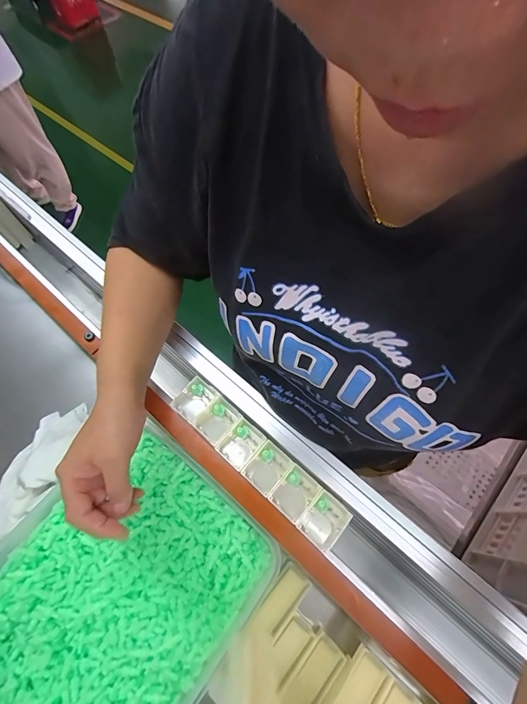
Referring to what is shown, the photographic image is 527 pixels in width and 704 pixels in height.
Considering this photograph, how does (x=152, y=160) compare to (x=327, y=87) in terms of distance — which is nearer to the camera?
(x=327, y=87)

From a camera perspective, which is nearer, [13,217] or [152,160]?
[152,160]

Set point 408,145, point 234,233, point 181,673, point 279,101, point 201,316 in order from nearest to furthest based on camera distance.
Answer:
point 408,145, point 279,101, point 234,233, point 181,673, point 201,316

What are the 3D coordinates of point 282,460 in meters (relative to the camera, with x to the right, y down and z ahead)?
(0.019, 0.110, 0.335)

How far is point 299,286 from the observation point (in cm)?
24.4

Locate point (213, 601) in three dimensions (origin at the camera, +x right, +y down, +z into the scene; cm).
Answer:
(-5.5, 27.4, 36.5)

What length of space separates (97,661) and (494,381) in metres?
0.44

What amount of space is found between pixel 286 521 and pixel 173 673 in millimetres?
190

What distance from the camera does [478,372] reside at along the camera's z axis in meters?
0.20

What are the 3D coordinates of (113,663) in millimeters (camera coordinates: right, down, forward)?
(-150, 311, 332)

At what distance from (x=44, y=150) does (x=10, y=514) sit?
157.4cm

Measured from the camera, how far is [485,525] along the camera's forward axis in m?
0.57

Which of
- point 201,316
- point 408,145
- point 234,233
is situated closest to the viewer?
point 408,145

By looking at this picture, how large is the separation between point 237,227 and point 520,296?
17.5 centimetres

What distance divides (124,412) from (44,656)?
0.900 feet

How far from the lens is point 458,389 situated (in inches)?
8.18

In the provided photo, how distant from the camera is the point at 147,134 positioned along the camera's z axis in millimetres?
248

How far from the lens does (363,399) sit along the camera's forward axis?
25.5 cm

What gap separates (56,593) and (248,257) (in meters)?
0.41

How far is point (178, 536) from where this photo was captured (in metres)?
0.38

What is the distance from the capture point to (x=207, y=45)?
0.19 m

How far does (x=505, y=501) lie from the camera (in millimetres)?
582

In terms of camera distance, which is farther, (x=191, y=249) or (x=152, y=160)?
(x=191, y=249)
